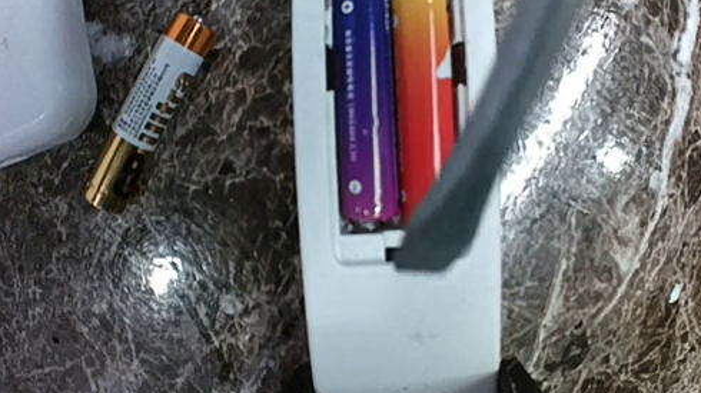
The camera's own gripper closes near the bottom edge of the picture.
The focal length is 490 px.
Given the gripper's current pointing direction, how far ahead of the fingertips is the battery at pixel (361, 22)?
Roughly 1.9 cm ahead of the tips.
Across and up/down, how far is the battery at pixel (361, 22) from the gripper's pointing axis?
Move the gripper 0.9 cm to the left and 7.0 cm up.
